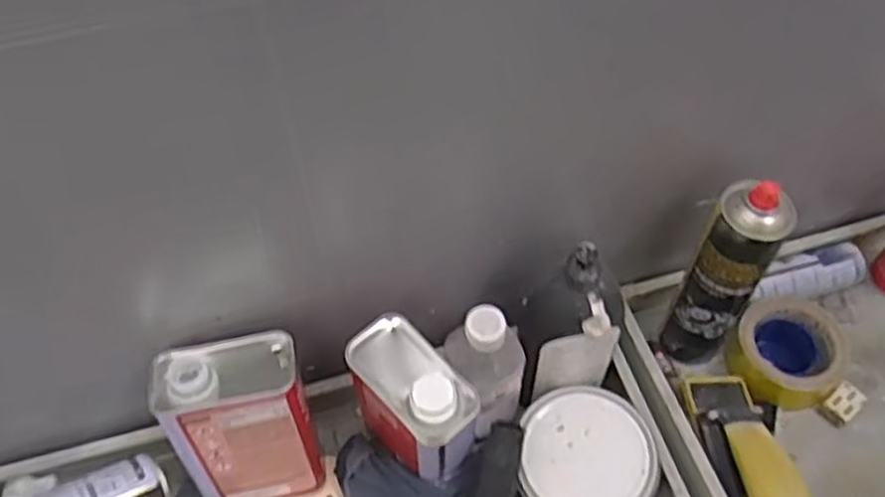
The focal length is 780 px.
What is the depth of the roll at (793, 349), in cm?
81.3
